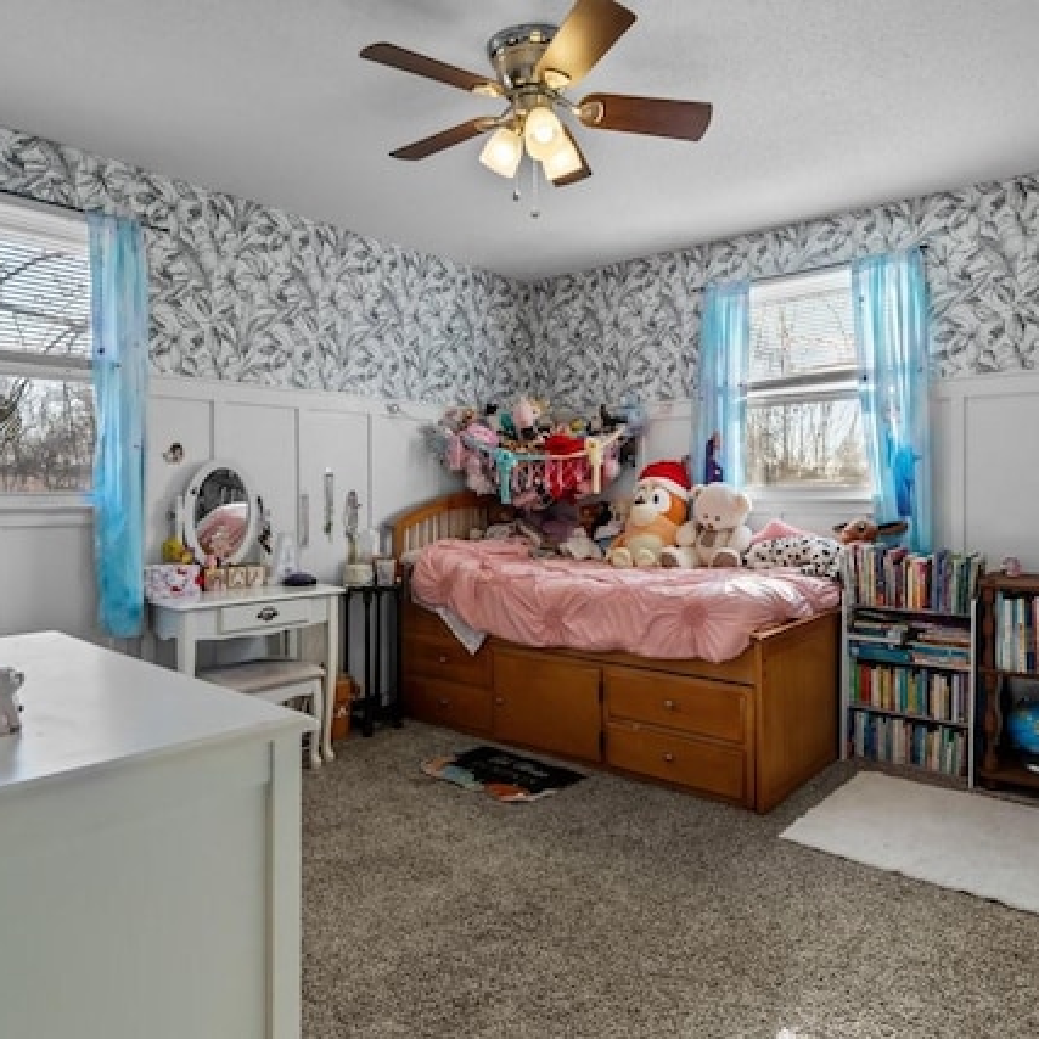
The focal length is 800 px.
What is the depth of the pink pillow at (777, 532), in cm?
389.6
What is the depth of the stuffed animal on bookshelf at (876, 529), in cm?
363.1
